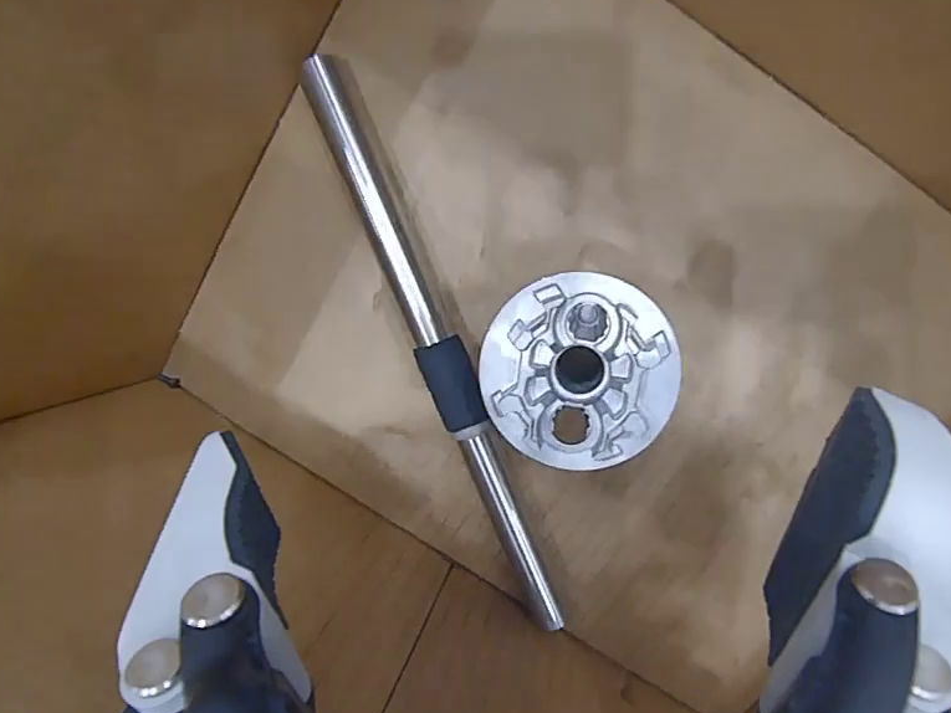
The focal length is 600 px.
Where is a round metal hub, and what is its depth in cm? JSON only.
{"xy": [577, 355], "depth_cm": 18.7}
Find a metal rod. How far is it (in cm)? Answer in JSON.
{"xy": [328, 86], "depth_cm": 20.4}
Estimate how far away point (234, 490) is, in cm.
10.4
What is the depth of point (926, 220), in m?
0.214
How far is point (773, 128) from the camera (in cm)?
20.9
